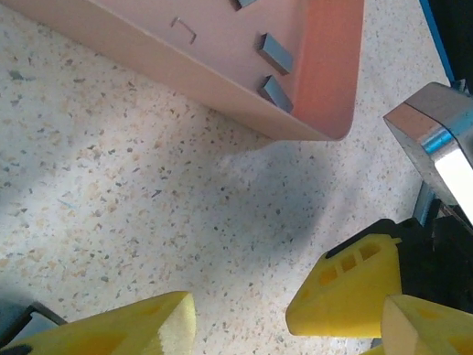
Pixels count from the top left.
Looking at the image, how far left or right of the fingertips is the staples @ (276, 52)? -> Left: 0.8 cm.
How far off is the pink tray @ (328, 53) from the hand's fingertips? -> 19.2 cm.
